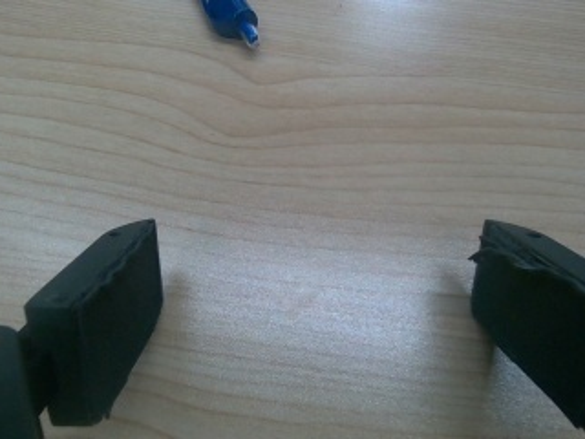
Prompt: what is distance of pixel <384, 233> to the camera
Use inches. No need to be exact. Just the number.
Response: 5

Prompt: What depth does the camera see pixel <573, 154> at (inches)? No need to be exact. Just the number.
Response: 5

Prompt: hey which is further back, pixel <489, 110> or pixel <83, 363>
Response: pixel <489, 110>

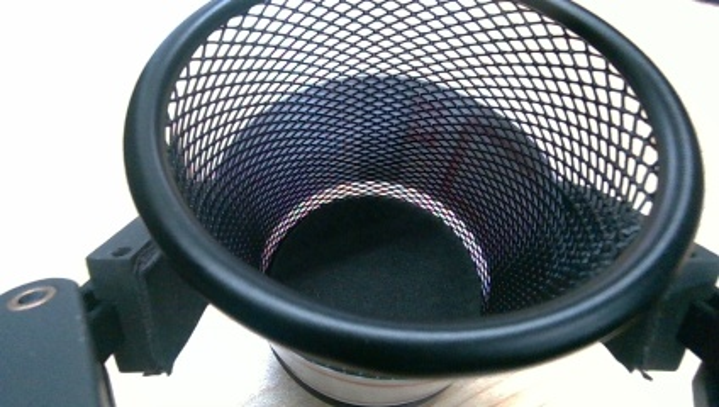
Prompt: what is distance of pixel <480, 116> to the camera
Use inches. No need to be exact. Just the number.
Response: 5

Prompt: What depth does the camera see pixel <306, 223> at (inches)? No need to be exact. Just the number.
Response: 6

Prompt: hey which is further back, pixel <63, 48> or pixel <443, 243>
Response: pixel <63, 48>

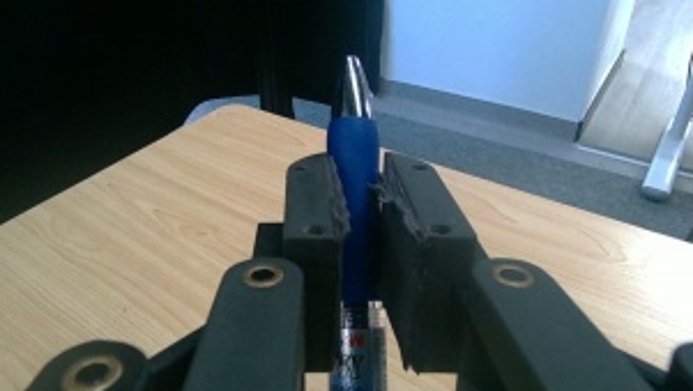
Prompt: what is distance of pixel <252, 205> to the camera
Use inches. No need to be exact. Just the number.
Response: 18

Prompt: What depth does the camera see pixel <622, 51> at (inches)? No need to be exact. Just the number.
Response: 91

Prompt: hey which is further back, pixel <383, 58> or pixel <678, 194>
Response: pixel <383, 58>

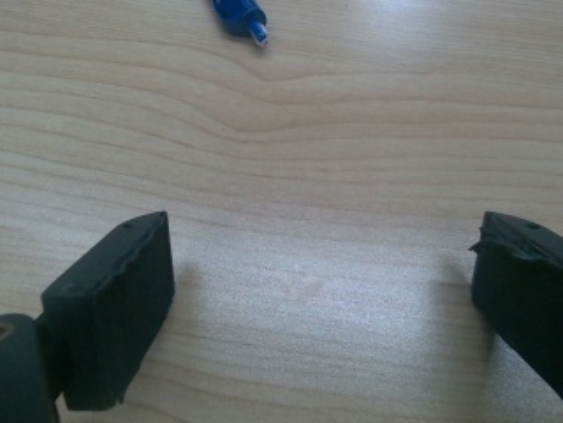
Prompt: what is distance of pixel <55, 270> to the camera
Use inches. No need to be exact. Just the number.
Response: 4

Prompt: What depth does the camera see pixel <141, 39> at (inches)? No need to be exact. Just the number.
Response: 6

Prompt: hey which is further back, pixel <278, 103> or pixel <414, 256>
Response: pixel <278, 103>

